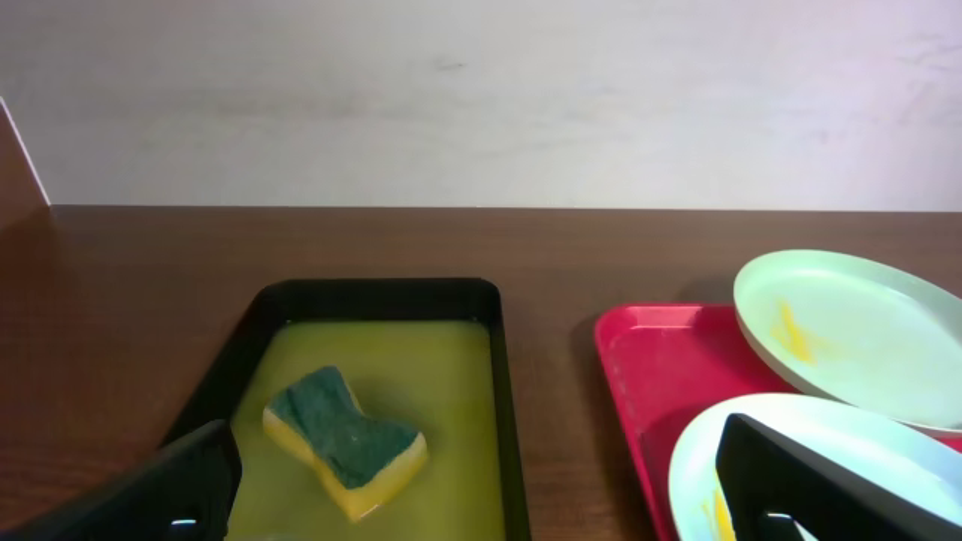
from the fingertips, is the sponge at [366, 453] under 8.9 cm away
No.
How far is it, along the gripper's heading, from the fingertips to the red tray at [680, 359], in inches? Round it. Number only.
9
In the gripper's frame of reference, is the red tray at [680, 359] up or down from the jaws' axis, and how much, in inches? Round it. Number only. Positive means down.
+6
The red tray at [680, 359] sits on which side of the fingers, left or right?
right
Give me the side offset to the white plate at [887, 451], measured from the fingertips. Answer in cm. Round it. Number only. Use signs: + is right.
+24
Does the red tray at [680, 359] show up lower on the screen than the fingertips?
No.
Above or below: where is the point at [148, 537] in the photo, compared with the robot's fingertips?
Below.
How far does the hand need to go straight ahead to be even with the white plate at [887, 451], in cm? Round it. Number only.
14
